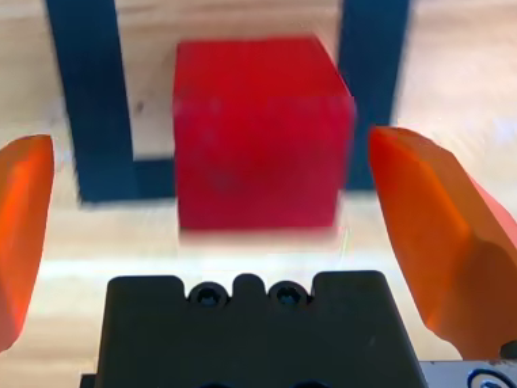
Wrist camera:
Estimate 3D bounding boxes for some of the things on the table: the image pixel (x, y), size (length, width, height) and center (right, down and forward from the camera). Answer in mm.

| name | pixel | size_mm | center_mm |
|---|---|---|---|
| red cube | [263, 129] | [39, 35, 42] | [-1, -19, 142] |

